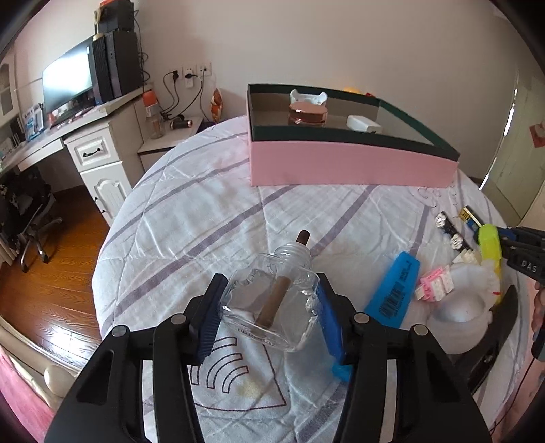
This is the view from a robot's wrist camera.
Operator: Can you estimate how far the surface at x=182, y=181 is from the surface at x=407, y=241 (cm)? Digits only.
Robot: 22.0
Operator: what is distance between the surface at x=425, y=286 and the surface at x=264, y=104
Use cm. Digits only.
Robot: 36.9
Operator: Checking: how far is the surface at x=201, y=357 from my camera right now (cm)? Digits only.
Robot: 6.4
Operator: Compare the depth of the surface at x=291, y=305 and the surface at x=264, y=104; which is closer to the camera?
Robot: surface at x=291, y=305
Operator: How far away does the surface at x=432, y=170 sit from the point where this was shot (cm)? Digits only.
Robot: 19.8
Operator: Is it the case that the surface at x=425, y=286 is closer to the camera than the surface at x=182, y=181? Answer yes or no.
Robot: yes
